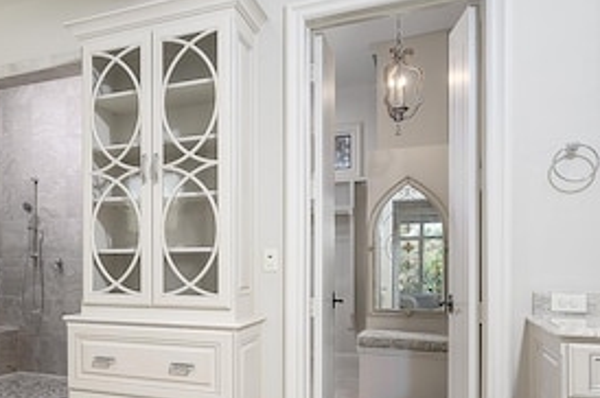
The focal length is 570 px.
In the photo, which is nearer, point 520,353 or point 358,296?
point 520,353

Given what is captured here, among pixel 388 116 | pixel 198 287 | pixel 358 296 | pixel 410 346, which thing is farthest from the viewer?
pixel 358 296

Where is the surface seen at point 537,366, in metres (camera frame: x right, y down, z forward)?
(0.88, 0.67, 2.50)

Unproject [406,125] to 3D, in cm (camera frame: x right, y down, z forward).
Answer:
(79, -57, 526)

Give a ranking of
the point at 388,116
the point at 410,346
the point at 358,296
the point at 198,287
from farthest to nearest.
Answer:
the point at 358,296
the point at 388,116
the point at 410,346
the point at 198,287

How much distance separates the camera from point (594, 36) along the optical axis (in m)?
2.77

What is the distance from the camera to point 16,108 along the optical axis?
4876mm

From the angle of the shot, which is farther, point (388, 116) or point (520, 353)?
point (388, 116)

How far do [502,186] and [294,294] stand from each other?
99cm

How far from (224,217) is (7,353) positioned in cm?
287

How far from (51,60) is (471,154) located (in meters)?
2.35

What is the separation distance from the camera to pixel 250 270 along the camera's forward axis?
291cm

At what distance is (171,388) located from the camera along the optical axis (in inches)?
98.9

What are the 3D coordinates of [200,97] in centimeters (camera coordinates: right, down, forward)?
(-50, -49, 284)

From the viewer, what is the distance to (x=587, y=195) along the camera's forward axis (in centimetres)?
271

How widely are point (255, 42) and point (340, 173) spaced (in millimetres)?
3417

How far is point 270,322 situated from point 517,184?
1.22 metres

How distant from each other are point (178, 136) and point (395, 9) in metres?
1.15

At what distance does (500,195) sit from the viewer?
108 inches

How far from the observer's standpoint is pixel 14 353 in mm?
4423

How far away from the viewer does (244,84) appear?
9.64ft

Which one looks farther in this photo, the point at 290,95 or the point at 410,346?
the point at 410,346

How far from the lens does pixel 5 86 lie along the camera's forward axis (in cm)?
351
